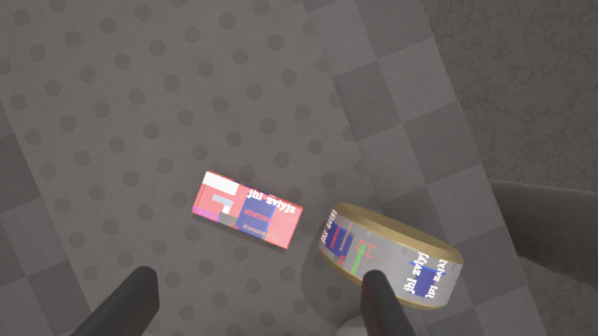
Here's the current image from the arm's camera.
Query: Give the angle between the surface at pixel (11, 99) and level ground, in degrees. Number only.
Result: 0
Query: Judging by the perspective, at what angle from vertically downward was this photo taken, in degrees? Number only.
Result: 3
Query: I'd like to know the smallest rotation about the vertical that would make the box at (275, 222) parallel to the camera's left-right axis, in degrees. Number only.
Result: 22
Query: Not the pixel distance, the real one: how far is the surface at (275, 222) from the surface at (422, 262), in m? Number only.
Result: 0.109
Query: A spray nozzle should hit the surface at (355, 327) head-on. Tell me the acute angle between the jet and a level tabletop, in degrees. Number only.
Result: 3
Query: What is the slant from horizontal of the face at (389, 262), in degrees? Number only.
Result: 18
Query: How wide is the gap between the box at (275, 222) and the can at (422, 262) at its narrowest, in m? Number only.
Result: 0.024
